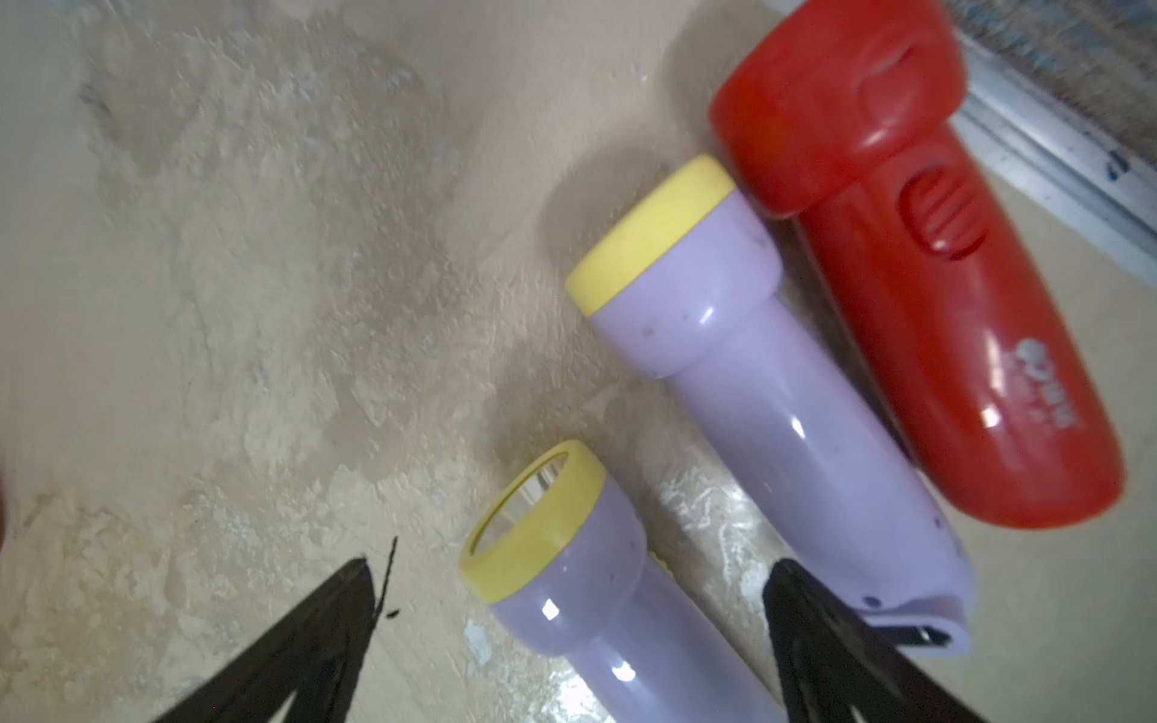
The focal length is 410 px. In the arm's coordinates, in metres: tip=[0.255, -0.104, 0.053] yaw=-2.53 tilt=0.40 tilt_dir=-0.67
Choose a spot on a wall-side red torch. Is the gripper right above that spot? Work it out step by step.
Wall-side red torch: at (939, 313)
Going straight down, the gripper lands at: (574, 587)
Gap right in the image ≈ 0.079 m
Gap up in the image ≈ 0.061 m
Image right, in the arm's axes = (cos(yaw), sin(yaw)) = (cos(-2.53), sin(-2.53)) = (-0.819, -0.574)
Image up, in the arm's axes = (-sin(yaw), cos(yaw)) = (0.574, -0.819)
Move = gap right · image right + gap up · image up = 0.079 · (-0.819, -0.574) + 0.061 · (0.574, -0.819) = (-0.030, -0.095) m
Target = tip + move = (0.255, -0.104) + (-0.030, -0.095) = (0.225, -0.199) m
Length of the move = √((-0.030)² + (-0.095)²) = 0.100 m
Lined up (within 0.02 m)? 0.100 ≥ 0.02, so no
